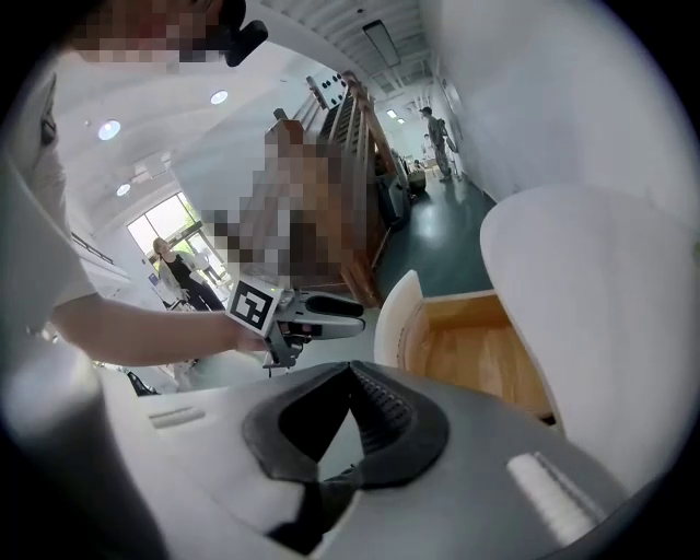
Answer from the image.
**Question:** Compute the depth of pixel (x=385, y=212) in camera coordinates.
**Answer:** Close to 203.8 cm.

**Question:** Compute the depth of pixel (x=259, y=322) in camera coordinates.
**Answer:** Close to 20.0 cm.

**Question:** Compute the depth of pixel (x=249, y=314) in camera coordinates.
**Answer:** Close to 19.8 cm.

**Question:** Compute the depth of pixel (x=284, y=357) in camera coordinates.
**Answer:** Close to 24.3 cm.

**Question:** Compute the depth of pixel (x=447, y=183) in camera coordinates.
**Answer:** Close to 306.2 cm.

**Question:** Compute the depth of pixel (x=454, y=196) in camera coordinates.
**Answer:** Close to 236.1 cm.

